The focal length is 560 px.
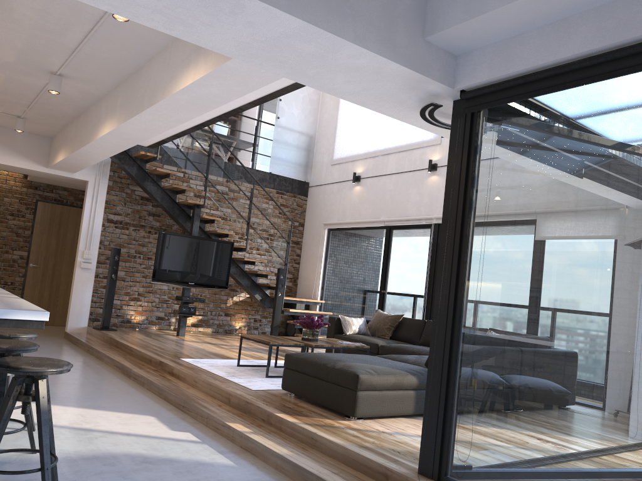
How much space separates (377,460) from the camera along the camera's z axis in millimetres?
3118

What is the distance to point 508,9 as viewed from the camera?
8.05ft

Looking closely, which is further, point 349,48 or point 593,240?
point 349,48

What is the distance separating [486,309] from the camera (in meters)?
2.80

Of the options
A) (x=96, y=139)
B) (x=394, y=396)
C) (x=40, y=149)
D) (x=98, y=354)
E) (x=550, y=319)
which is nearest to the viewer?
(x=550, y=319)

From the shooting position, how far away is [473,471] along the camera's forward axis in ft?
8.97

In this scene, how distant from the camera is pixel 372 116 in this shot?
9371 millimetres

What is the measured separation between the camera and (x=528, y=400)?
8.37 ft

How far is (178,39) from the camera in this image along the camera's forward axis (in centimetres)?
413

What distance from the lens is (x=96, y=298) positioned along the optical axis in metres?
8.37

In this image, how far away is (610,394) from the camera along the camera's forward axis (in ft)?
7.42

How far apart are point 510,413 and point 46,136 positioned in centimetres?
758

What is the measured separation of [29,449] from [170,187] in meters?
5.90

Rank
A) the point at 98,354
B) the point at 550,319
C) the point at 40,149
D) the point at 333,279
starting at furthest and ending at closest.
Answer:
the point at 333,279
the point at 40,149
the point at 98,354
the point at 550,319

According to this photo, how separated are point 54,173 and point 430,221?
5.46 metres

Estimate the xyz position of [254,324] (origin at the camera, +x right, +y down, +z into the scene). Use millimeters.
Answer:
(-1198, 1348, 9971)

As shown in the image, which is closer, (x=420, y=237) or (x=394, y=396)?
(x=394, y=396)

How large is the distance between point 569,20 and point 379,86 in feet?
3.19

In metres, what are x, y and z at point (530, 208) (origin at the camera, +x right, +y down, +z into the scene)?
(1.01, -0.20, 2.68)

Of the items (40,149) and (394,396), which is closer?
(394,396)

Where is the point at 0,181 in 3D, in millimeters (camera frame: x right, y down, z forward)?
(-5276, -1107, 9165)

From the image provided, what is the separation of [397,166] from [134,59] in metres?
4.92

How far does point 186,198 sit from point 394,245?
3510 mm
